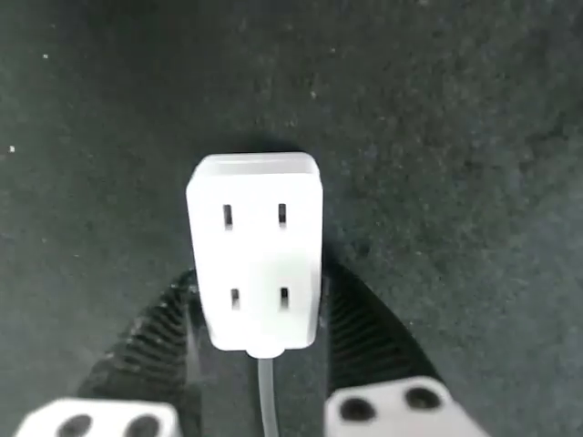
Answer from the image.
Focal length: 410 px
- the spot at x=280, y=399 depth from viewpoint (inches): 6.0
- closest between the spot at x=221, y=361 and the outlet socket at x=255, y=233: outlet socket at x=255, y=233
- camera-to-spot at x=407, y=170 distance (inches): 4.3
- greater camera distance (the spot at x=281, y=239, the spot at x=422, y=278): spot at x=422, y=278
